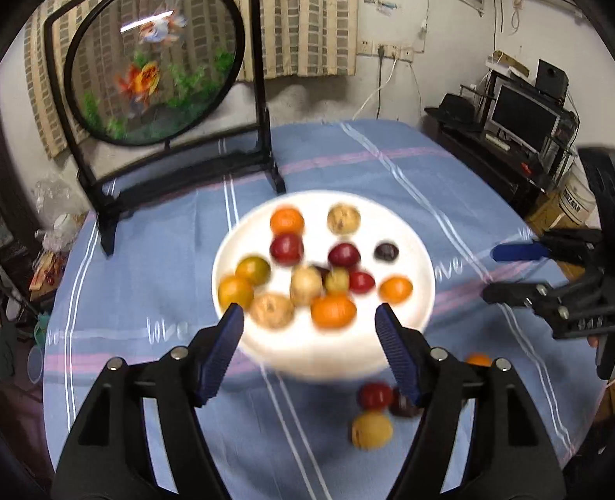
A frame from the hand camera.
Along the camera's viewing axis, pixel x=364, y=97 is 98.0 cm out.
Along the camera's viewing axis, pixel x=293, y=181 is 42.2 cm out.
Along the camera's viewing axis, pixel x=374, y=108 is 101.4 cm out.
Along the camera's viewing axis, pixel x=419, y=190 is 38.9 cm out.
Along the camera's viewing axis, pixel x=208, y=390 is 6.7 cm out.
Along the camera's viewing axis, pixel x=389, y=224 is 31.7 cm out.
